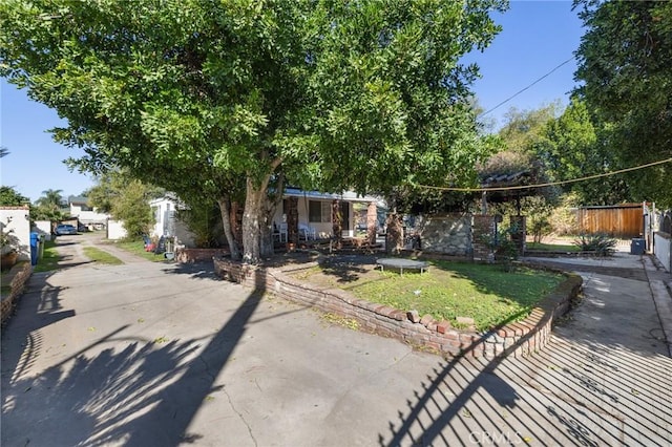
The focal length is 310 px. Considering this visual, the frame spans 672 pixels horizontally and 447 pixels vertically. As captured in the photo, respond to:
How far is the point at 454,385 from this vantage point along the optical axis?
3.56 metres

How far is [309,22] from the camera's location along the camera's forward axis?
5.55 m

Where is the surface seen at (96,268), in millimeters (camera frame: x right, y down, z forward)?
(-9197, 1711, 12062)

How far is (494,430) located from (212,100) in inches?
288

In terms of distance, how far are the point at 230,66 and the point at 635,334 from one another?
8.03m

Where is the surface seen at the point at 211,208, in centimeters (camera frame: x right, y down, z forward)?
(-550, -67, 1391)

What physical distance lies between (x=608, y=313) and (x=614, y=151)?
13.2 ft

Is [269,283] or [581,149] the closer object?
[269,283]

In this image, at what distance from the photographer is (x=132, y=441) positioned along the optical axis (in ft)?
8.73

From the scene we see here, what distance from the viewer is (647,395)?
3395 millimetres

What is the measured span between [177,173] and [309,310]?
5287 millimetres

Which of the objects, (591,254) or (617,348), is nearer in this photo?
(617,348)

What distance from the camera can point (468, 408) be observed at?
10.3ft

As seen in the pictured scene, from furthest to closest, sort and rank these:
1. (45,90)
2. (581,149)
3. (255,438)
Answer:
(581,149)
(45,90)
(255,438)

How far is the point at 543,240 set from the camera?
63.6 feet

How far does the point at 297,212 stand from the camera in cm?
1616

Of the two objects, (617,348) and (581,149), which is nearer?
(617,348)

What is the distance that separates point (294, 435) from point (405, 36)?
223 inches

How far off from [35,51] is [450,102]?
27.0ft

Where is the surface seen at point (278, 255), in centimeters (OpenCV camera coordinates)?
(-206, 115, 1133)

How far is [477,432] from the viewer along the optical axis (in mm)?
2789

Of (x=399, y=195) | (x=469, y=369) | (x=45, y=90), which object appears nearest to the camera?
(x=469, y=369)

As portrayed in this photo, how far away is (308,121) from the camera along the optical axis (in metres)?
5.92
